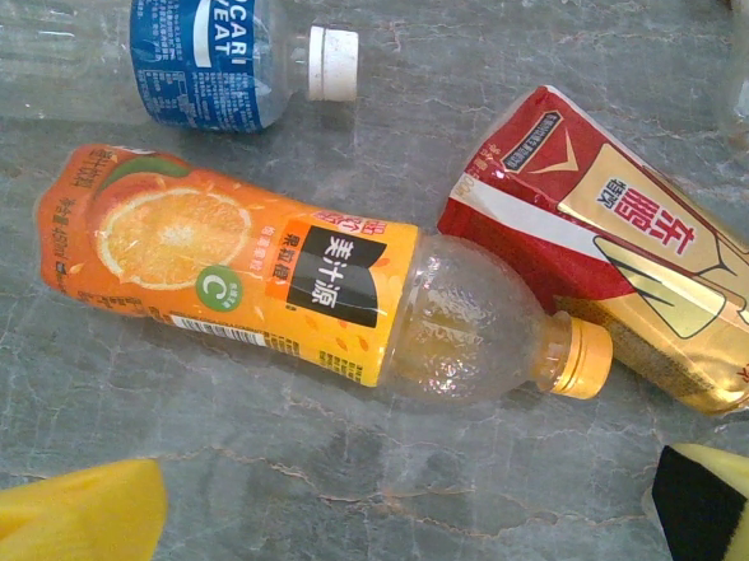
Along the tool's up/down axis, how far is the orange-label bottle @ (159, 238) from the gripper's pointing line?
Answer:
up: 15 millimetres
To center the gripper on the orange juice bottle @ (377, 302), go left or right?
Answer:
left
What lateral and vertical jog brings the TCP onto the line toward the white-capped blue-labelled bottle @ (185, 54)?
Answer:
left: 89 millimetres; up: 70 millimetres
how far sideways is the orange-label bottle @ (159, 238) from the tool tip
Answer:
left: 82 millimetres
remaining fingertip advance to the orange juice bottle @ (377, 302)?
Answer:
76 millimetres
How far does the white-capped blue-labelled bottle @ (185, 54) lie from the point of view of this shot?
Answer:
196 millimetres
